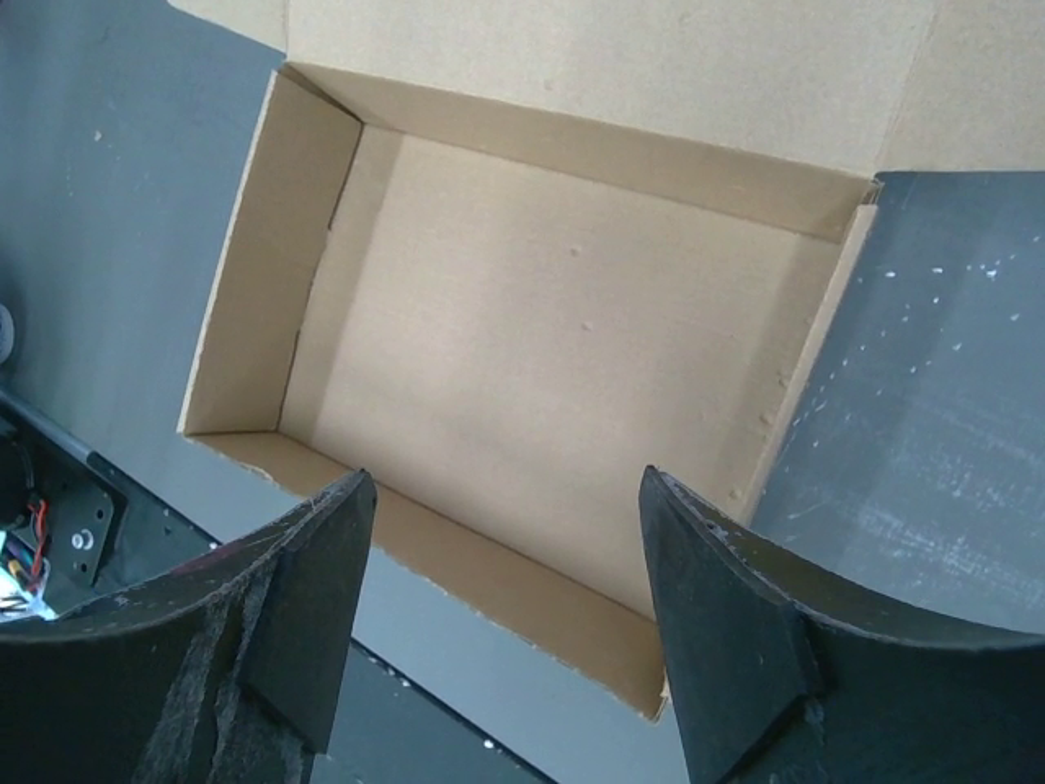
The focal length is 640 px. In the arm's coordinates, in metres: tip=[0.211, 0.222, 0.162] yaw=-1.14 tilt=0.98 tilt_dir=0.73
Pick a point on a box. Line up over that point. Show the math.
Box: pixel (542, 245)
Spot straight below the gripper: (642, 457)
Offset right in the picture ≈ -0.046 m
Offset up in the picture ≈ 0.099 m
Picture right, in the arm's axes = (cos(yaw), sin(yaw)) = (cos(-1.14), sin(-1.14)) = (0.418, -0.909)
Picture up, in the arm's axes = (-sin(yaw), cos(yaw)) = (0.909, 0.418)
Move = offset right × picture right + offset up × picture up = -0.046 × (0.418, -0.909) + 0.099 × (0.909, 0.418) = (0.071, 0.083) m
Target = tip + move = (0.211, 0.222) + (0.071, 0.083) = (0.282, 0.305) m
Distance to move = √(0.071² + 0.083²) = 0.109 m
Lined up before the move (within 0.02 m)? 0.109 ≥ 0.02, so no
